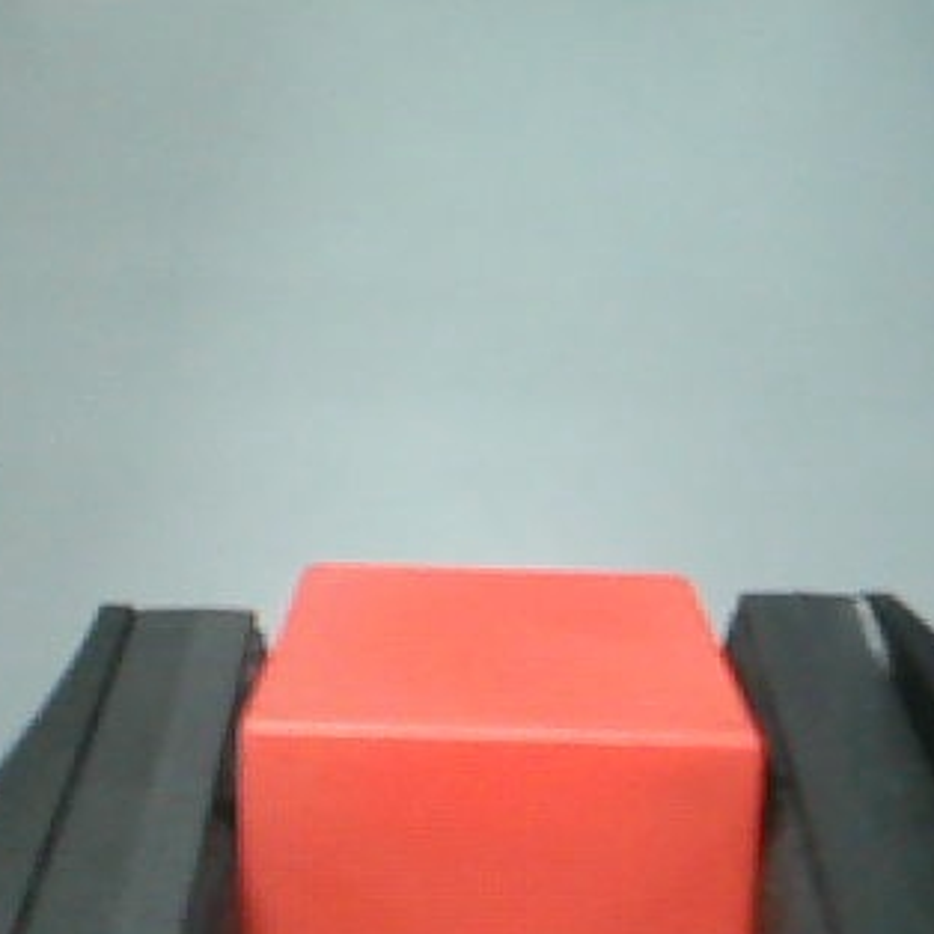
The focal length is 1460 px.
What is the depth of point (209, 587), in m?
1.38
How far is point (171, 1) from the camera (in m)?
2.21
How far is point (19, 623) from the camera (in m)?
1.35
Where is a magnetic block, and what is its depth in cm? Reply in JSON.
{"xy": [501, 765], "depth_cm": 9.8}
